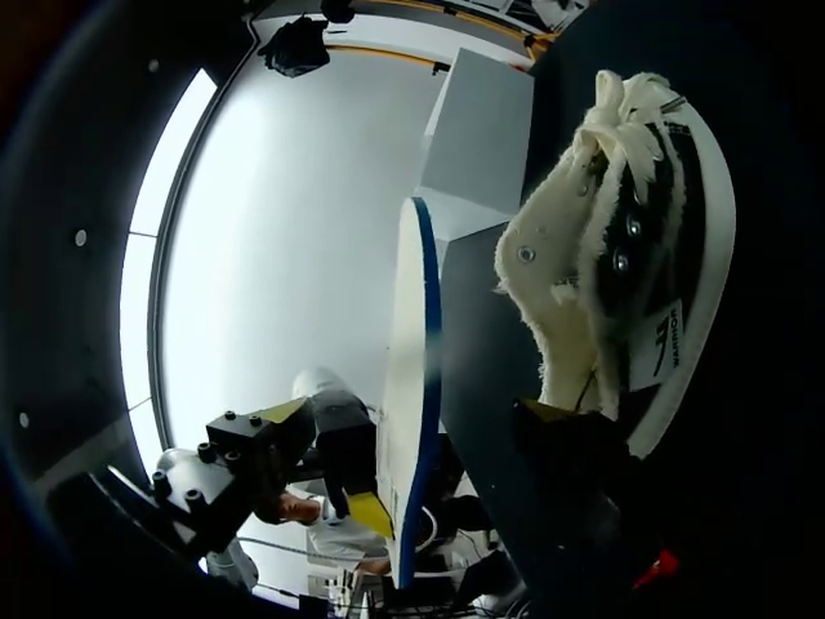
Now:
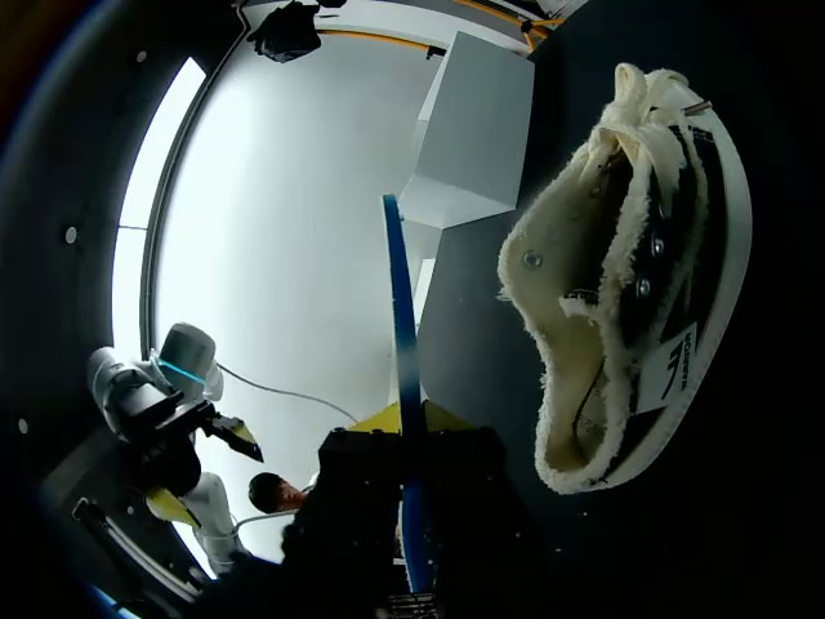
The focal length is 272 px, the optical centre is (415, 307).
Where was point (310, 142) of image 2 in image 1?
[319, 157]
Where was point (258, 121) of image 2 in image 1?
[268, 135]
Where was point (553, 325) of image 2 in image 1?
[547, 314]
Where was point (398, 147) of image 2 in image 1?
[406, 163]
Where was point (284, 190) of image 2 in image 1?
[293, 203]
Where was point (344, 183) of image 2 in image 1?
[353, 198]
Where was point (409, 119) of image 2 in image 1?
[416, 134]
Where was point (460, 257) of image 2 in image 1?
[466, 267]
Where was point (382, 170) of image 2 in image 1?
[389, 185]
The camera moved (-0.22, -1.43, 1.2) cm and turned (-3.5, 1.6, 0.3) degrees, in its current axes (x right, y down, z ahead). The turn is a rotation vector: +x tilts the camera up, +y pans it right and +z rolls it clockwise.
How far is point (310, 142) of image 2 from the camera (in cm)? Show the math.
In image 1: (319, 157)
Lens distortion: too large to triangulate
Depth by eye ≈ 130.6 cm
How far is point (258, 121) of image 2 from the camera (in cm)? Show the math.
In image 1: (268, 135)
Lens distortion: too large to triangulate
Depth by eye ≈ 121.9 cm
